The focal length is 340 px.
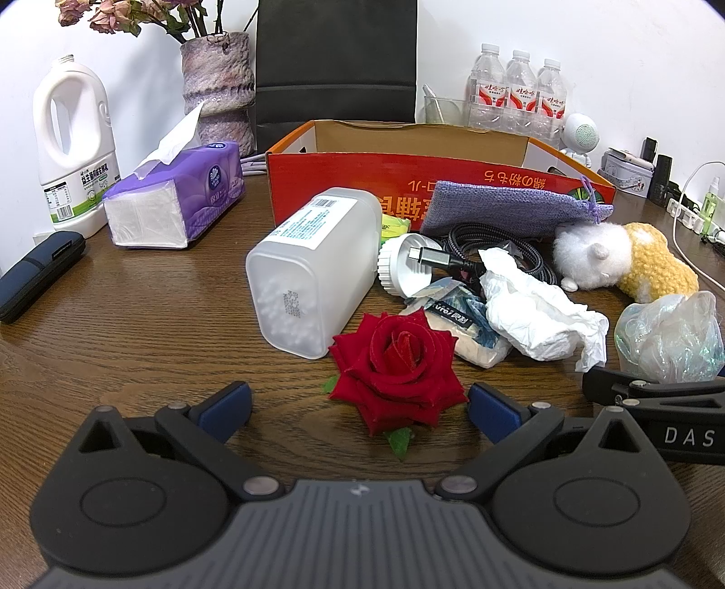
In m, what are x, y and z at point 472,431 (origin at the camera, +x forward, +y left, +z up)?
(0.145, -0.052, -0.060)

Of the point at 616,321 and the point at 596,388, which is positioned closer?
the point at 596,388

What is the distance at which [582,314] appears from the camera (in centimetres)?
15.9

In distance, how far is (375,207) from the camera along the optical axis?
20.1 cm

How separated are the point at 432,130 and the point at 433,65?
20.8 centimetres

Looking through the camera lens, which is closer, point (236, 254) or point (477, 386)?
point (477, 386)

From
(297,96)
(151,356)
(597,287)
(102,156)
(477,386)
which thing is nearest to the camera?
(477,386)

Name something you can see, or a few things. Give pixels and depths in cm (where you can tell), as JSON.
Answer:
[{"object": "crumpled tissue", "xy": [539, 313], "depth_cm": 16.4}, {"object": "purple tissue pack", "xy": [177, 200], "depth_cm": 24.6}, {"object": "white jug", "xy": [73, 150]}, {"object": "plush toy", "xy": [630, 258], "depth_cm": 21.1}, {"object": "red cardboard box", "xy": [408, 181], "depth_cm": 26.6}, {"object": "frosted cotton-swab tub", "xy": [313, 267], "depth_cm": 14.7}]

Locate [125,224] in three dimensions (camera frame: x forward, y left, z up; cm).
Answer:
(25.9, 22.6, 7.7)

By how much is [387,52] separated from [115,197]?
428 millimetres

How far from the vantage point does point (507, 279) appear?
0.587ft

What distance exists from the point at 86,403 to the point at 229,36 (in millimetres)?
567

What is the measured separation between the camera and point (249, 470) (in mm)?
64

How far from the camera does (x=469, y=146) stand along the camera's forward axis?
44.5 cm

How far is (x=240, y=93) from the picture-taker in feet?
1.541

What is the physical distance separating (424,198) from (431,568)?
0.274 metres

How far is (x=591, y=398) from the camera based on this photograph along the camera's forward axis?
14.1 cm

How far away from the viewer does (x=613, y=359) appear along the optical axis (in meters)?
0.175
